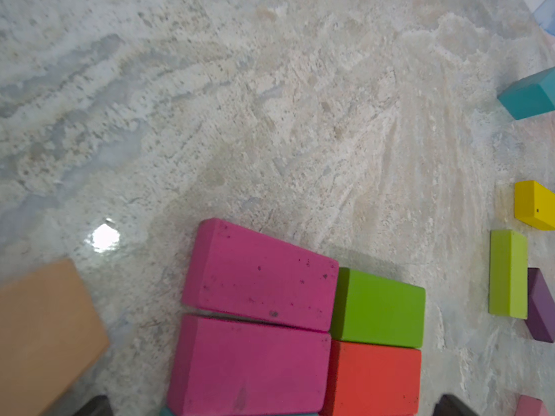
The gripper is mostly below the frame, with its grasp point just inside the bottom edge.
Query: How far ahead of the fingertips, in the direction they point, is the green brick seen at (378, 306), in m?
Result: approx. 0.060 m
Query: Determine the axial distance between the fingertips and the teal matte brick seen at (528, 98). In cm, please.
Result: approx. 22.6 cm
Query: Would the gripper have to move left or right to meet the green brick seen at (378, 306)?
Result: right
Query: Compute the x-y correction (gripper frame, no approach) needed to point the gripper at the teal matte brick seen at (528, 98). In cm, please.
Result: right by 20.8 cm, up by 4.5 cm
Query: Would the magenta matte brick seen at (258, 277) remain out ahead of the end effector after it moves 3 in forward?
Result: nope
